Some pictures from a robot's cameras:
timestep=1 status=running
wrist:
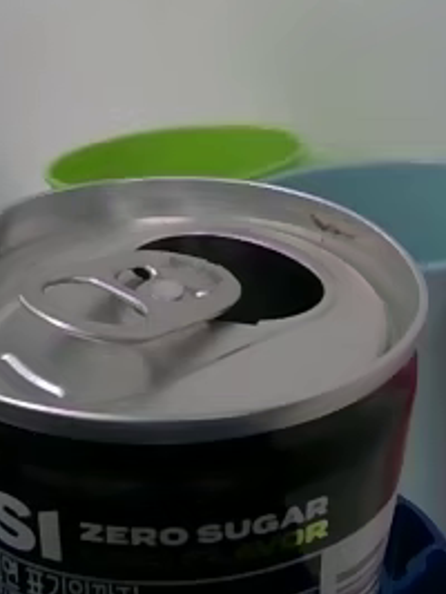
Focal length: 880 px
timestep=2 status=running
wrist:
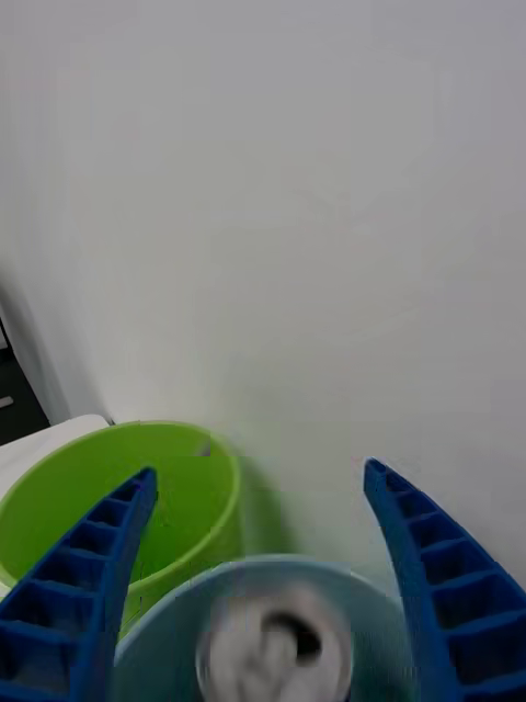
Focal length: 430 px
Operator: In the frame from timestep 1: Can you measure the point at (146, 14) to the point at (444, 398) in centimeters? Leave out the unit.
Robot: 45.6
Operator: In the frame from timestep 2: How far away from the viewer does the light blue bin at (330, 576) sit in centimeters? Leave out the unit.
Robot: 22.9
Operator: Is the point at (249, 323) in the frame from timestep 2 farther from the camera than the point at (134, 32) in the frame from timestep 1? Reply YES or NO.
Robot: NO
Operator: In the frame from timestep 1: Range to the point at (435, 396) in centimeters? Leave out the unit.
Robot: 35.9
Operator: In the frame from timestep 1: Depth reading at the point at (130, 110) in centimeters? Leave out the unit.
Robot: 76.5
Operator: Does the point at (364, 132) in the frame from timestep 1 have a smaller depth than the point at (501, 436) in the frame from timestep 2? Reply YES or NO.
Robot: NO
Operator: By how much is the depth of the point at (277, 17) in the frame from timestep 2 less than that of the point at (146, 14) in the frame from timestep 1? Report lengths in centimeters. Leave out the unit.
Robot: 51.8
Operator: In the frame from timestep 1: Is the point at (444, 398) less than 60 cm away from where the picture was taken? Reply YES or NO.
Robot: YES
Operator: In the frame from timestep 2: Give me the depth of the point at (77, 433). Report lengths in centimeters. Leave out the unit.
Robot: 75.3
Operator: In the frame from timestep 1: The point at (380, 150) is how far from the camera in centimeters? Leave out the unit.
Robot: 53.5
